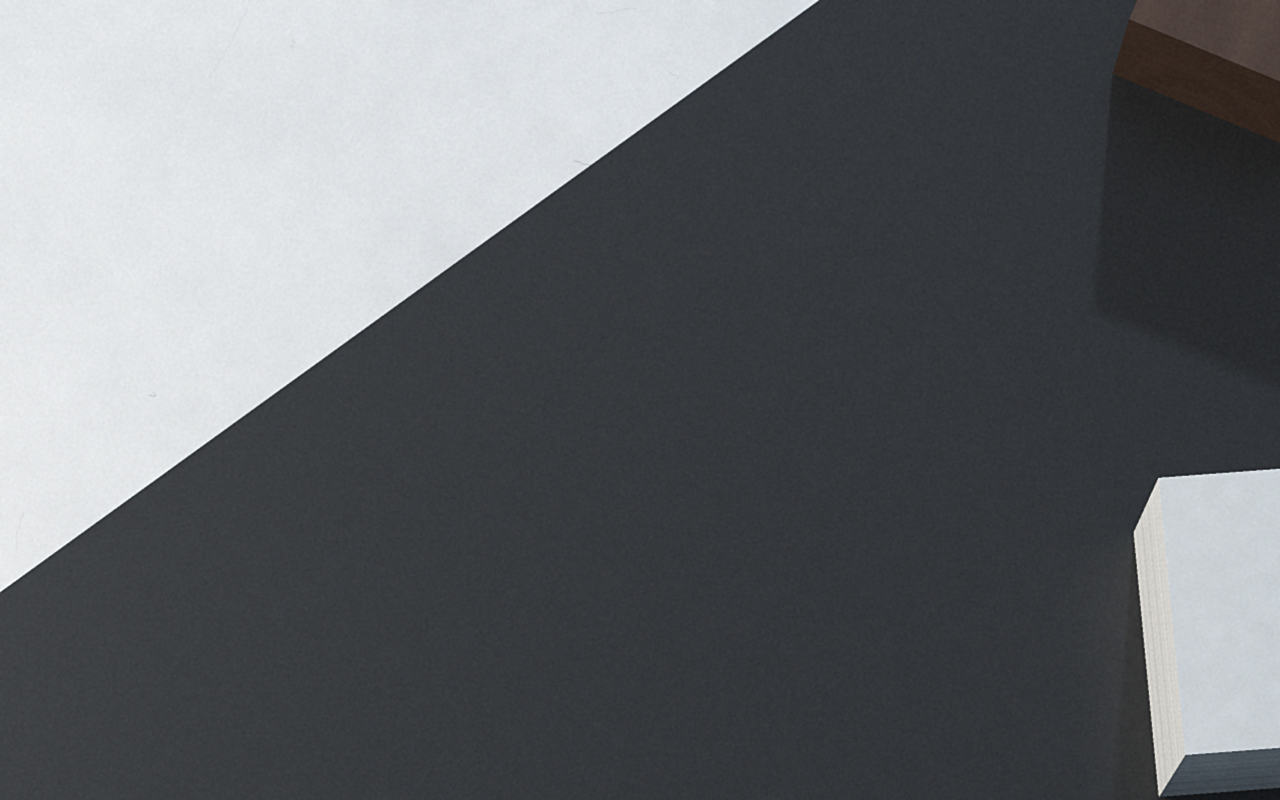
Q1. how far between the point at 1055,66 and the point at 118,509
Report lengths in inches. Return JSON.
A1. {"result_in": 7.6}

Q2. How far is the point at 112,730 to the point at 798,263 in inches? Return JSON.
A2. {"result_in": 6.0}

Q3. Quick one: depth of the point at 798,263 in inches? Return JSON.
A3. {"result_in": 42.6}

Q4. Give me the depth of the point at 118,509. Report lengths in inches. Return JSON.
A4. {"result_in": 42.2}

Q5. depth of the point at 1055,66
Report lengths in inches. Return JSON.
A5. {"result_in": 42.9}

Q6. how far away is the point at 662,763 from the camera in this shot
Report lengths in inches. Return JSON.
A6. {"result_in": 41.9}

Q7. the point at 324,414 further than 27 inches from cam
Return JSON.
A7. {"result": true}

